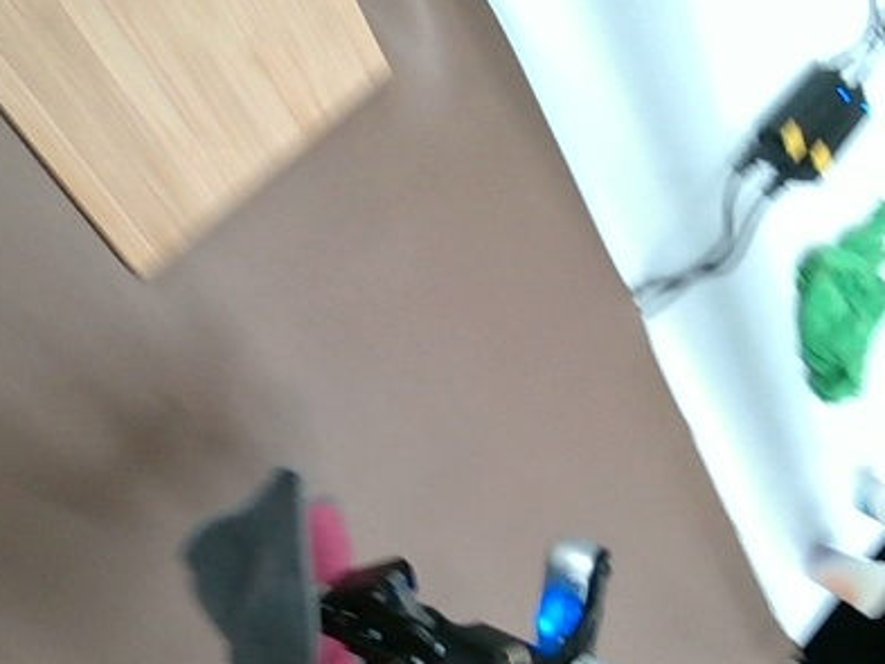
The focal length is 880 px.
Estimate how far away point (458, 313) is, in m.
0.748
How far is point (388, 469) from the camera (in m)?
0.756
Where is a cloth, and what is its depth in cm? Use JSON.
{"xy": [841, 277], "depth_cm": 101.1}
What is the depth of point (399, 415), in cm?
74.6
